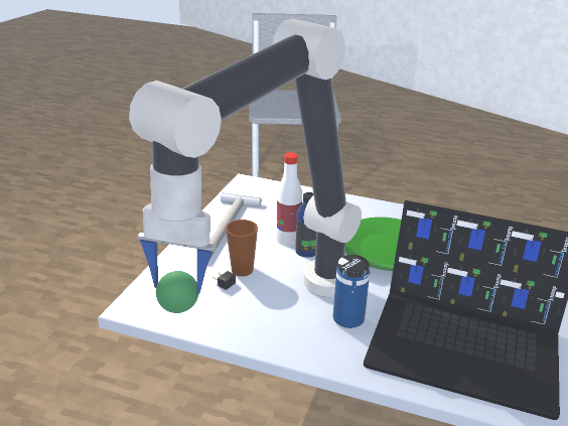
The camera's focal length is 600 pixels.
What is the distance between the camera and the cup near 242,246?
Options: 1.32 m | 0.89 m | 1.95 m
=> 1.32 m
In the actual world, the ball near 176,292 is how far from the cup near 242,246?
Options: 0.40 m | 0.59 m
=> 0.40 m
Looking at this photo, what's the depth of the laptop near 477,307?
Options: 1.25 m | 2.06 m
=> 1.25 m
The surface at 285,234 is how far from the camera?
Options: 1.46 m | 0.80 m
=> 1.46 m
